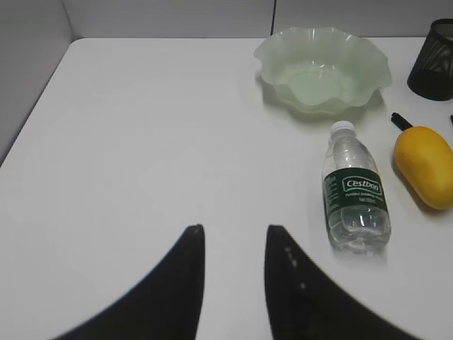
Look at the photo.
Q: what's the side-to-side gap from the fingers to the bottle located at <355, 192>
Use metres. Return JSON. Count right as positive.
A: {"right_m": 0.134}
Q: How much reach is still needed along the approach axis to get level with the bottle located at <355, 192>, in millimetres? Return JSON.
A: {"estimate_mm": 236}
